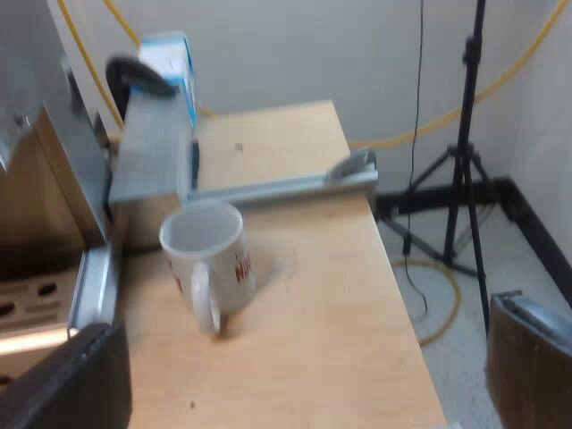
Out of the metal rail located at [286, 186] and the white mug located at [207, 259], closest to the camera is the white mug.
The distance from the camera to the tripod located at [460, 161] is 1.288 m.
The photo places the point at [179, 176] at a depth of 0.638 m.
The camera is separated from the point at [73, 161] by 0.533 m.
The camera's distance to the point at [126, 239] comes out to 0.638 m.
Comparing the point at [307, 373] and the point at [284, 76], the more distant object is the point at [284, 76].
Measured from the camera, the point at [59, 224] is 0.563 m away.
